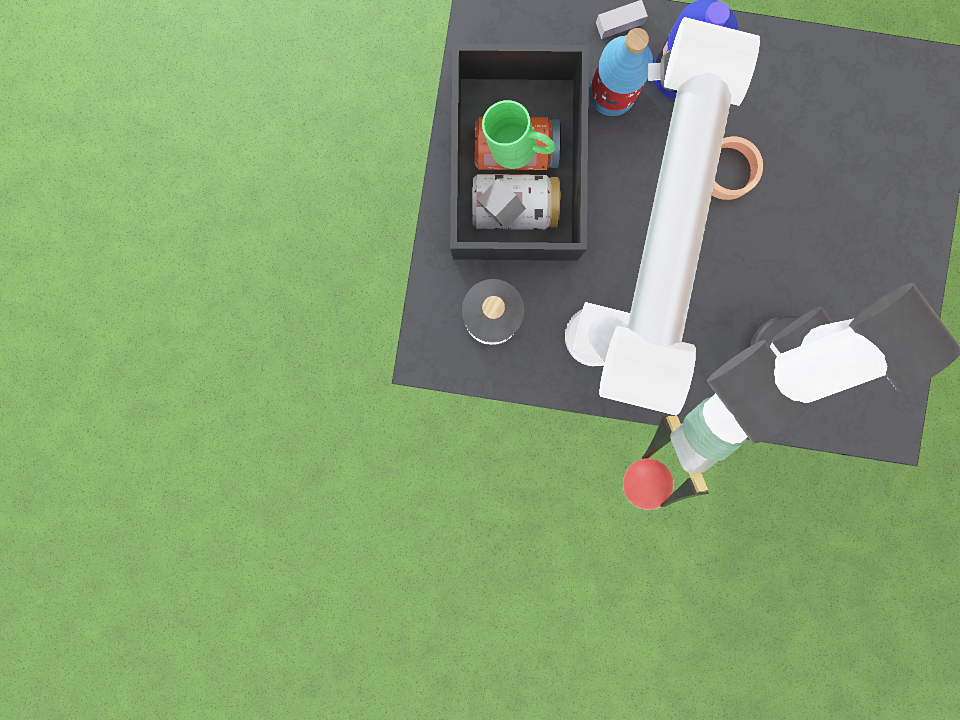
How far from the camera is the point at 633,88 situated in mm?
1686

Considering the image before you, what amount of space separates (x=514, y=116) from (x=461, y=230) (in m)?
0.216

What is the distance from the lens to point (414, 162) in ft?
8.374

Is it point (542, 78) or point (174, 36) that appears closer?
point (542, 78)

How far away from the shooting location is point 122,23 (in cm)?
255.7

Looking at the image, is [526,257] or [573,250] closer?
[573,250]

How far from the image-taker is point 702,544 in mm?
2543

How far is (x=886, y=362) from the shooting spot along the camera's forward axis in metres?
1.349

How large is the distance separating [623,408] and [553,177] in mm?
385

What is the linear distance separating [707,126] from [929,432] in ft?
5.325

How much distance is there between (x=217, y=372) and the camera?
100.38 inches

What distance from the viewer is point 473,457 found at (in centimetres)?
254.6

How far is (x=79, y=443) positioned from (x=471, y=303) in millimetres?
1314

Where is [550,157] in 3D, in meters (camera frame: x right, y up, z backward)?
(0.109, 0.314, -1.792)

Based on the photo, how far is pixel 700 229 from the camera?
1.164 meters

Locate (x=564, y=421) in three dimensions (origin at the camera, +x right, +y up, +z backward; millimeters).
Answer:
(186, -136, -2546)

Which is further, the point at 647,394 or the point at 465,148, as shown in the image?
the point at 465,148
